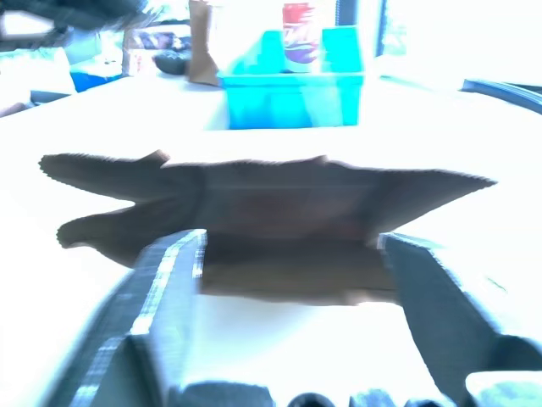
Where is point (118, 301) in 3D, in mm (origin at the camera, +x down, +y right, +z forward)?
(19, -29, 64)

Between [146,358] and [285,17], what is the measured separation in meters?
0.49

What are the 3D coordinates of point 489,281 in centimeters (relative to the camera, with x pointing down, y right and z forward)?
(1.6, 4.6, 6.9)

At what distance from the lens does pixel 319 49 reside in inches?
18.96

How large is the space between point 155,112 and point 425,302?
0.52 meters

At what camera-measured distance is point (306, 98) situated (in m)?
0.41

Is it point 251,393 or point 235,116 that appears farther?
point 235,116

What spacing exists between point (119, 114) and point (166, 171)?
45.6cm

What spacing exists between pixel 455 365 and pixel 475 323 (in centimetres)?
1.1

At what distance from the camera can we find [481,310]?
0.204 feet

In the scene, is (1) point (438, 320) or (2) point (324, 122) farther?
(2) point (324, 122)

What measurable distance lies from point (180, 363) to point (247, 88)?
1.229 ft

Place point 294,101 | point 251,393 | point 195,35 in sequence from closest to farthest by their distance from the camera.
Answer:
point 251,393, point 294,101, point 195,35

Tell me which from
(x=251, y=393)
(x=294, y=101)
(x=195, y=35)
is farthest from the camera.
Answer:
(x=195, y=35)

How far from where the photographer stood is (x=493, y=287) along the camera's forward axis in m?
0.07

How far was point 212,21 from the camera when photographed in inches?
23.18

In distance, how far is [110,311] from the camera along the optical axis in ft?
0.20

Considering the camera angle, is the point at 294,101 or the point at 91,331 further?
the point at 294,101

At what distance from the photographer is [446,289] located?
0.233 feet

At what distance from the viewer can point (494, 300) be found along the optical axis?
64 mm

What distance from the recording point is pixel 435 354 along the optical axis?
74 mm

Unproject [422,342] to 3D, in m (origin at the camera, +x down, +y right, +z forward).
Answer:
(0.033, 0.037, 0.080)
